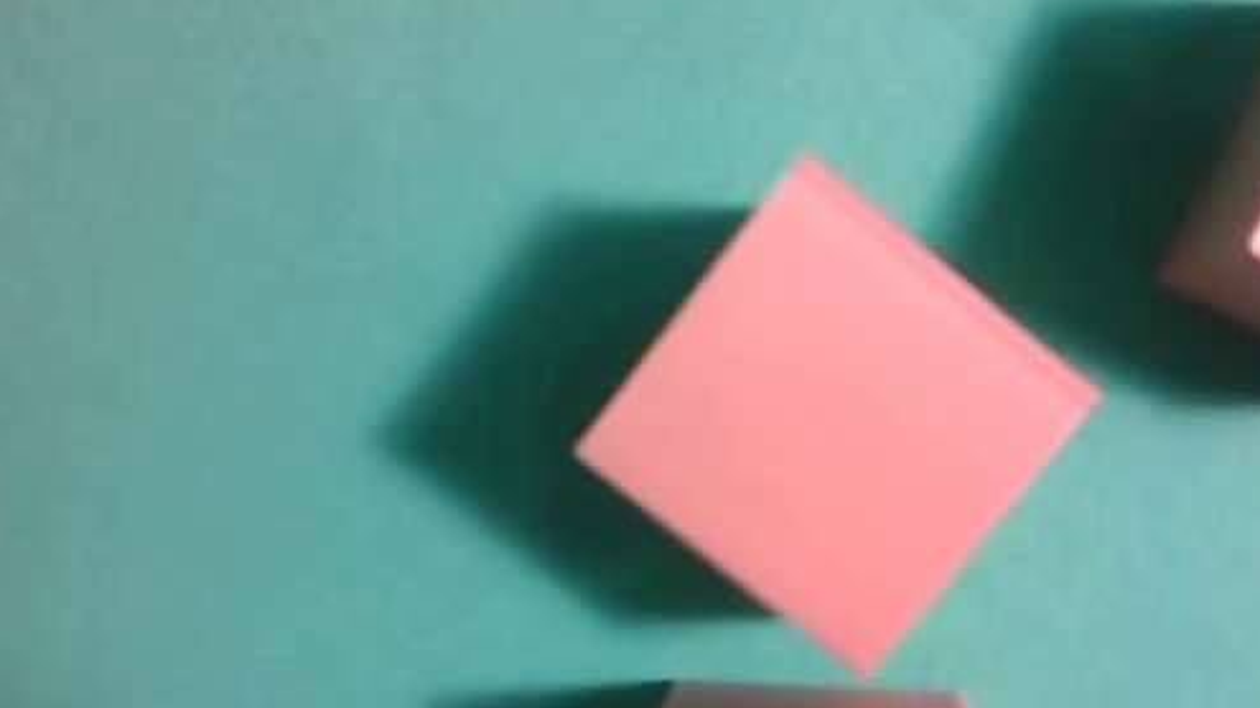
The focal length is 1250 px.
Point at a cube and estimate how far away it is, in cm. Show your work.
Pixel: (836, 421)
Endpoints: (688, 301), (980, 539)
Size in pixels = √((980 - 688)² + (539 - 301)²) = 377 px
True size ≈ 3.1 cm
Depth = focal length × true size / size in pixels = 1250 × 3.1 / 377 = 10.3 cm
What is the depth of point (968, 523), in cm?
10.2
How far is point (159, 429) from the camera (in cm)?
13.3
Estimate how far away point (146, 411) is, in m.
0.132
